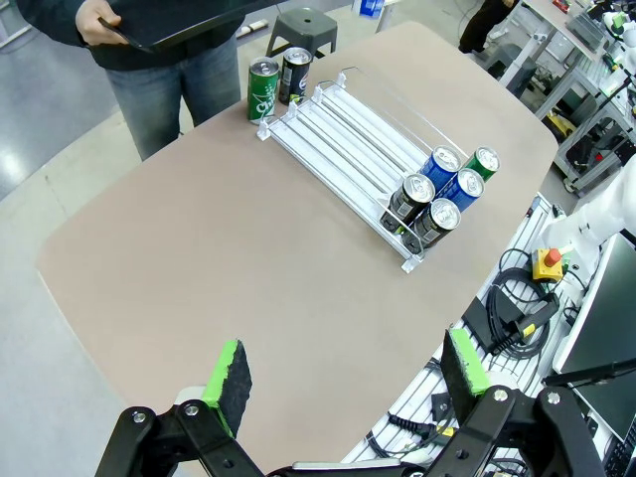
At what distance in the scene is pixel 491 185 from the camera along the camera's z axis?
73.4 centimetres

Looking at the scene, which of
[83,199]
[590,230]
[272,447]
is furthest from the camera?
[83,199]

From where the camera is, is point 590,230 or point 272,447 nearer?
point 272,447

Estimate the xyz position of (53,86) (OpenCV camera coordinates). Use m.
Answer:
(-1.625, -0.959, 1.627)

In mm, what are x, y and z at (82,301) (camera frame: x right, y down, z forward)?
(-375, 93, 484)

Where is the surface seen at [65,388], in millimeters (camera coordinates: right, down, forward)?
(-1031, 591, 1125)

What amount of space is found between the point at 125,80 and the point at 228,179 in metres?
0.421

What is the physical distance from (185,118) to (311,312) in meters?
1.556

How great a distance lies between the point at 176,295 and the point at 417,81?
2.419 feet

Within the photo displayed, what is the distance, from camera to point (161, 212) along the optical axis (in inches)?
22.24

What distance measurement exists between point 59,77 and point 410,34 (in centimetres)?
208.5

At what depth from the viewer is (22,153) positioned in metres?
1.435

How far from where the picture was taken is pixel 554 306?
761 mm

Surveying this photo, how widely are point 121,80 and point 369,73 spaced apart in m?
0.598

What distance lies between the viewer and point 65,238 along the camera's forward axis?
1.685 ft

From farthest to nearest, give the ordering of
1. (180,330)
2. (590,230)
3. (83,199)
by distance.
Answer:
(83,199), (590,230), (180,330)

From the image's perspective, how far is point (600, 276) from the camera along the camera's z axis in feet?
2.704

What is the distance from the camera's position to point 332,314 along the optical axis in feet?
1.830

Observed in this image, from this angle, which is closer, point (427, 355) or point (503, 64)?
point (427, 355)

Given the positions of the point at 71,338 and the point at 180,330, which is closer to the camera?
the point at 180,330

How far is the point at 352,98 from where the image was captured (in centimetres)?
73.6

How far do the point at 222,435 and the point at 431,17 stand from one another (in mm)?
3407

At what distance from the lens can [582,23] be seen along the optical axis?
4.288 feet
